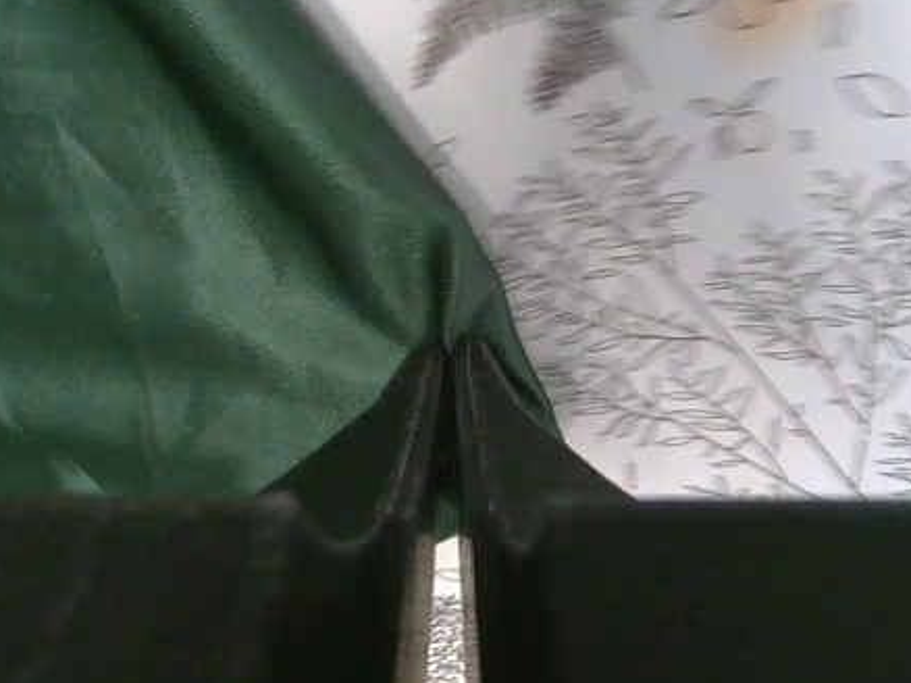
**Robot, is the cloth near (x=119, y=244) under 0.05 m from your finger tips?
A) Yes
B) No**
B

